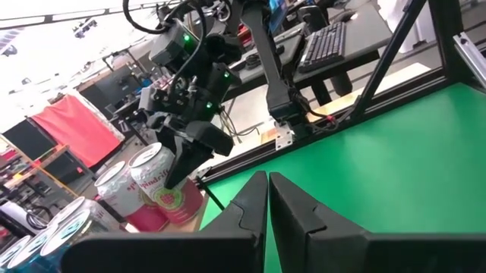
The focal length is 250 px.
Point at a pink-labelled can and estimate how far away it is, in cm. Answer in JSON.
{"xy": [179, 200], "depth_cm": 36.8}
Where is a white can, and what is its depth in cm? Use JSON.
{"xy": [110, 222], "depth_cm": 27.1}
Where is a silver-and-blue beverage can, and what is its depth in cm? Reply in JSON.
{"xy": [34, 261], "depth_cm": 23.5}
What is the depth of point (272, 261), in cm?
43.1
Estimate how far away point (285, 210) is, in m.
0.076
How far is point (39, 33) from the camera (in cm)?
414.3
